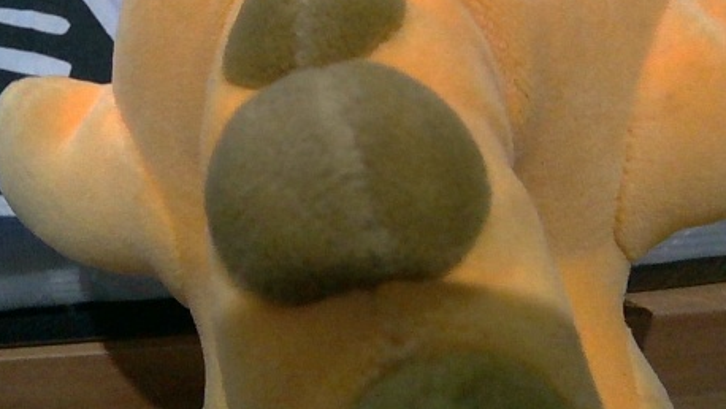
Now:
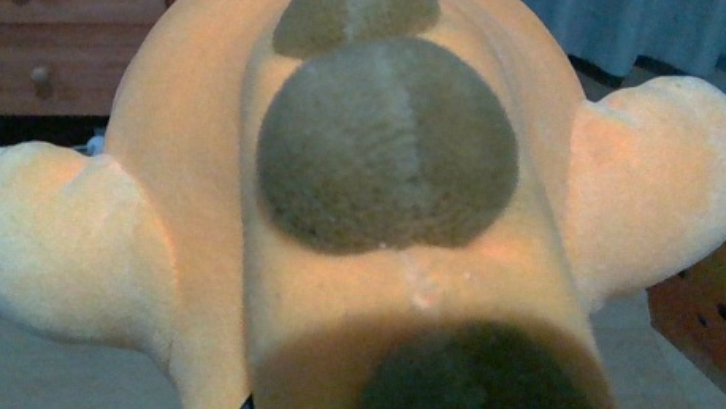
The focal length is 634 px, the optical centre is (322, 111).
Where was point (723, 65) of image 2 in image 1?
hidden
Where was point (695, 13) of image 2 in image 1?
hidden
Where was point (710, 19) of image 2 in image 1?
hidden
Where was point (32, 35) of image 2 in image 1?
hidden
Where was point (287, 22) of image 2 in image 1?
moved
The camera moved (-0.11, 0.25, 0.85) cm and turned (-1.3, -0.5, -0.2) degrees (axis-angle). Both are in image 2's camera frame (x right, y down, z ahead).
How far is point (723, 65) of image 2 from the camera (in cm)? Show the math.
In image 1: hidden, so can't triangulate
Depth by eye ≈ 122.5 cm
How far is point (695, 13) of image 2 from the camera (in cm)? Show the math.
In image 1: hidden, so can't triangulate
Depth by eye ≈ 117.0 cm
